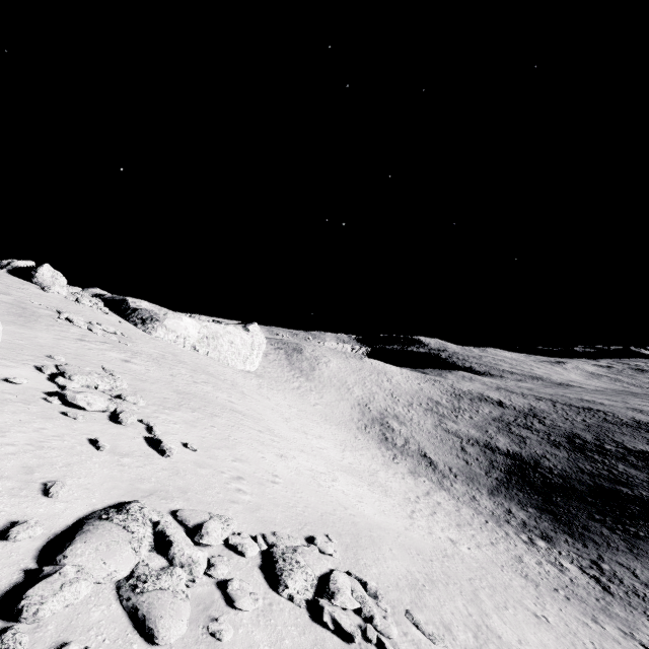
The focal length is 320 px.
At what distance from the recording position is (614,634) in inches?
675

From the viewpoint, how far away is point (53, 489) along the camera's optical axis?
7918 millimetres

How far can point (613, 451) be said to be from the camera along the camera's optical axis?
168ft

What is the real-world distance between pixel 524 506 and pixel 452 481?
794cm

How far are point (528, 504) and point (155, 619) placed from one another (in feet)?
146

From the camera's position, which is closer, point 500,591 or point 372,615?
point 372,615

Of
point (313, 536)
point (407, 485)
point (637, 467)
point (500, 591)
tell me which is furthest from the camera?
point (637, 467)

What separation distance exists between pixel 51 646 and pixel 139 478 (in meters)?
5.84

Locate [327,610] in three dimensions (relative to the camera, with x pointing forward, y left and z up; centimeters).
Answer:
(842, -7, -743)

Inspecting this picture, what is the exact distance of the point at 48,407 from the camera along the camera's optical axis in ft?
38.4

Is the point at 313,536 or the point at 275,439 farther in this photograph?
the point at 275,439

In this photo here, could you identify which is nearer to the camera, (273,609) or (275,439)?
(273,609)

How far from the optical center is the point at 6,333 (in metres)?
16.7

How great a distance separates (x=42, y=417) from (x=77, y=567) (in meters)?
7.02

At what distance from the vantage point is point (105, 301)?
41562 millimetres

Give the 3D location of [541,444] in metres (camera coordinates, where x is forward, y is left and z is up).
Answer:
(53.84, -35.92, -19.94)

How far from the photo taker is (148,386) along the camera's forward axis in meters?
19.2

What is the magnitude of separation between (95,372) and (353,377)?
193 feet

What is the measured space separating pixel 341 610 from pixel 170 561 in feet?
15.4

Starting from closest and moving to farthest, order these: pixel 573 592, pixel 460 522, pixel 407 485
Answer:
pixel 573 592, pixel 460 522, pixel 407 485

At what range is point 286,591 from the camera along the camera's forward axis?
338 inches

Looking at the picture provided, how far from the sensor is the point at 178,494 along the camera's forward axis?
1073 centimetres

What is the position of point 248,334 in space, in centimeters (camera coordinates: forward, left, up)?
(5231, 1218, -155)
